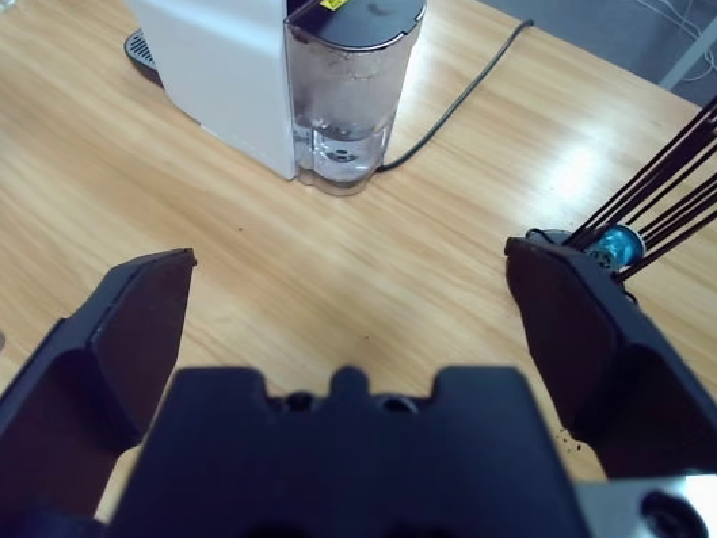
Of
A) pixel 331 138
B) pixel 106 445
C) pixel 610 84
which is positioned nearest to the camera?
pixel 106 445

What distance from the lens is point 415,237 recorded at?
1.312 ft

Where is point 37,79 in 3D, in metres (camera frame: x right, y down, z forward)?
(-0.369, -0.219, 0.448)

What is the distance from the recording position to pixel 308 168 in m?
0.396

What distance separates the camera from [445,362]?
0.346m

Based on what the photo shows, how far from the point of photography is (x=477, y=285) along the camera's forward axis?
38.3 cm

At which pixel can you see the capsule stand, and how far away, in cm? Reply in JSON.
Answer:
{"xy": [607, 247], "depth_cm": 29.2}

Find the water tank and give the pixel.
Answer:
(343, 79)

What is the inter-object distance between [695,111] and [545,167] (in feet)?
0.817

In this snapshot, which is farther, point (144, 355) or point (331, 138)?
point (331, 138)

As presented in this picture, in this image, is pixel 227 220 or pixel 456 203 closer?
pixel 227 220

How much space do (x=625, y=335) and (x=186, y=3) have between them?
36.4 centimetres

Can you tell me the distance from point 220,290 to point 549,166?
1.235 feet

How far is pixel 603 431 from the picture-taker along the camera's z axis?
0.081 m

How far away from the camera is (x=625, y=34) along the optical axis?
1907 mm

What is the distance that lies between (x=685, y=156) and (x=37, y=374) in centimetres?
32.3

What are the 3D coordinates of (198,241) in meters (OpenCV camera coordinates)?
(-0.151, -0.026, 0.375)

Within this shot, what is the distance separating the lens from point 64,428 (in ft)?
0.220

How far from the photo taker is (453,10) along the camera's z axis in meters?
0.570
